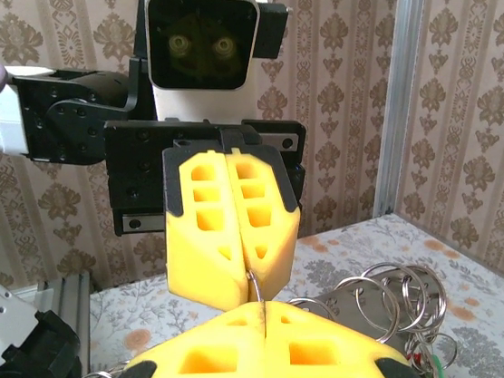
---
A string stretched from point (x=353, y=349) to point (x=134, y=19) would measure 25 in.
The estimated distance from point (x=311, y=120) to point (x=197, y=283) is 27 in.
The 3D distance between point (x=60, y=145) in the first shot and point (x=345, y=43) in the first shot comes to 26 in.
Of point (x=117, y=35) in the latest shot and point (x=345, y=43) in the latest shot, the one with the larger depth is point (x=345, y=43) in the latest shot.
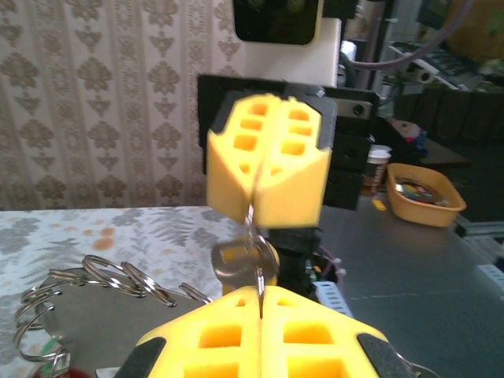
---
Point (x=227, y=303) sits 3 in from the camera.
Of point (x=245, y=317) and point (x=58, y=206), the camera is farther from point (x=58, y=206).
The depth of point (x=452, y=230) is 30 in.
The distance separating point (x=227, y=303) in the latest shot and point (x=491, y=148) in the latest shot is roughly 186 in.
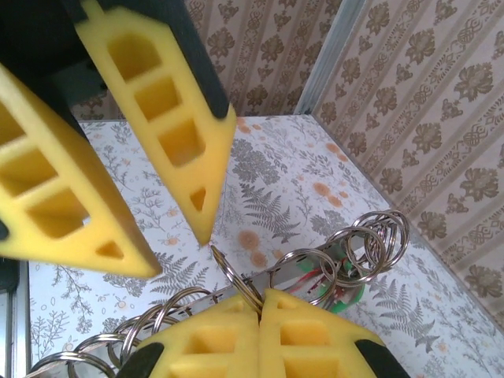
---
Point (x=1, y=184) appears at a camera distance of 3 in.
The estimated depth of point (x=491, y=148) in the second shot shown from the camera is 147 in.
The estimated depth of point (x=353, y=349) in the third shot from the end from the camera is 3 in.
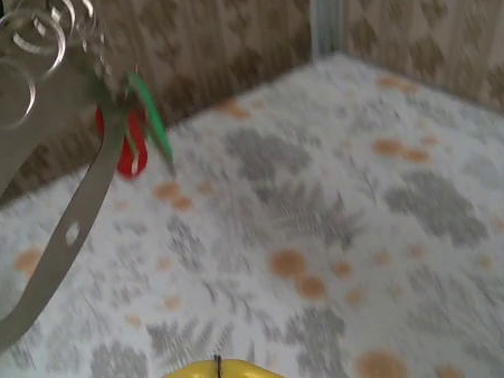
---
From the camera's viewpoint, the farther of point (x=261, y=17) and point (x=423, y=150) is point (x=261, y=17).
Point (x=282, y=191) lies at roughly 22 in from the camera.
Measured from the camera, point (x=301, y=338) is 16 in away.
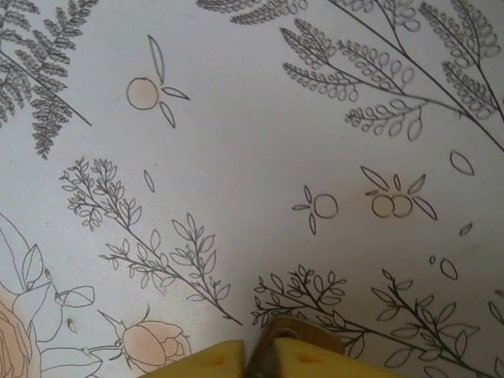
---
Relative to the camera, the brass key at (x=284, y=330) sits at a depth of 4 in.
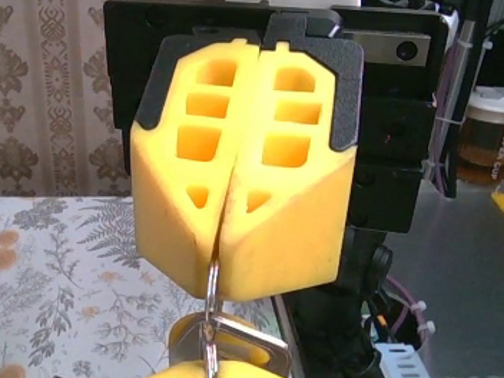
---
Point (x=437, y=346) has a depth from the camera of 23 in.
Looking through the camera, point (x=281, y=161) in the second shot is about 4 in away.
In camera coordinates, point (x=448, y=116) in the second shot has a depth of 140 in.
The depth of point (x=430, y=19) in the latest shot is 7 in.
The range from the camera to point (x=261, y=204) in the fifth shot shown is 4 in.
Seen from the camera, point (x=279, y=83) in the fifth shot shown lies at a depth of 4 in.
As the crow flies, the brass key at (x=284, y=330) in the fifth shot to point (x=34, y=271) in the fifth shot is 3 in.
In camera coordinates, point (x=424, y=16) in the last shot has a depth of 7 in.
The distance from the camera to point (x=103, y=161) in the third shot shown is 22 in.
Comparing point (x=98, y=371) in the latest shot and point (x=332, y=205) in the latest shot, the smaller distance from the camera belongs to point (x=332, y=205) in the latest shot.
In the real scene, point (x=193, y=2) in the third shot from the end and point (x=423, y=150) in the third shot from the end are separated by 17 in, point to point.
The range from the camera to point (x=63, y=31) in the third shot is 4 in.
